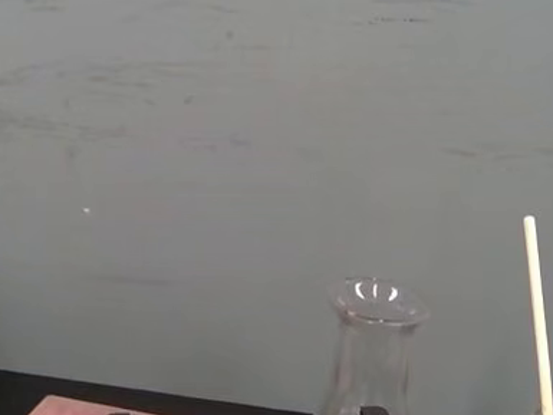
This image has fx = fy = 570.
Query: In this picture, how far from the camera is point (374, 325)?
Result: Point (374, 325) sits about 23.5 centimetres away.
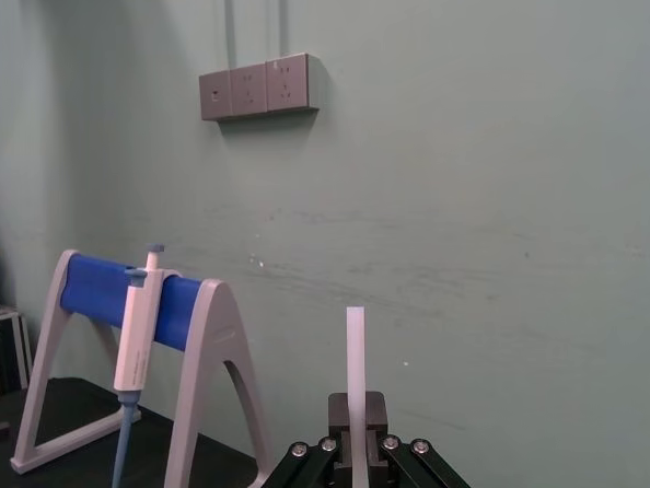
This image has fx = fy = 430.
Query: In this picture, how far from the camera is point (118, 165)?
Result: Point (118, 165) sits about 108.1 centimetres away.
